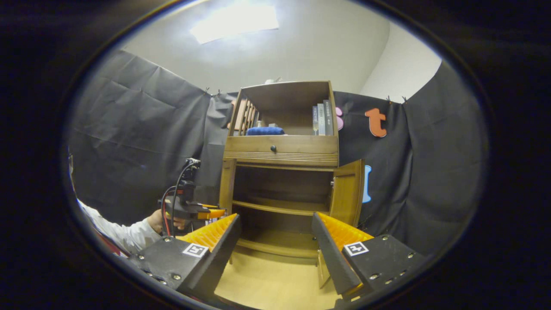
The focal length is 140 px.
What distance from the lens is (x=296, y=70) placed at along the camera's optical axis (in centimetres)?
165.4

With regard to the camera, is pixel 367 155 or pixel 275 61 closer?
pixel 367 155

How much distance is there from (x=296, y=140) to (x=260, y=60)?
1.760 meters

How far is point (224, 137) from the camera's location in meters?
1.020

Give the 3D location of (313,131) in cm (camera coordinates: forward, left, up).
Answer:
(67.5, -19.2, 16.2)

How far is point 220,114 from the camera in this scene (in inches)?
42.43

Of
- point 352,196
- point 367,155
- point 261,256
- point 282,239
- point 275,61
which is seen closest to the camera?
point 352,196

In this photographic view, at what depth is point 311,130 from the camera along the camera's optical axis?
93.4 cm

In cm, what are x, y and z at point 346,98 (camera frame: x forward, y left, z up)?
(90.7, -57.0, 55.1)

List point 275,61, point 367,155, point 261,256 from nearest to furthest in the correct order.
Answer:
point 261,256
point 367,155
point 275,61

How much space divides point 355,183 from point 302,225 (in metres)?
0.647

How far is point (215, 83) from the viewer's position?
1.742 metres

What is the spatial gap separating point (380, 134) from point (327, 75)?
63.57 inches

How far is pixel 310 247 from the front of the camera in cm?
50.8

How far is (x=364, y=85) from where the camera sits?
1.732 metres

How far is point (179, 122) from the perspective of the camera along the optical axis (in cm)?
73.8

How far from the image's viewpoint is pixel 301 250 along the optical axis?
0.483 meters

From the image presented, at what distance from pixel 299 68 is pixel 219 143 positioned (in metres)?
1.717

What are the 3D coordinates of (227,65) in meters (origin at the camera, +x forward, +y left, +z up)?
(1.461, 0.710, 1.539)

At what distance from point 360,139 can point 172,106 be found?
1326 millimetres

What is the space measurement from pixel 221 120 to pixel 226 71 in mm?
1252

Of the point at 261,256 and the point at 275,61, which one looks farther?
the point at 275,61

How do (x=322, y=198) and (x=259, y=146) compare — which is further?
(x=322, y=198)
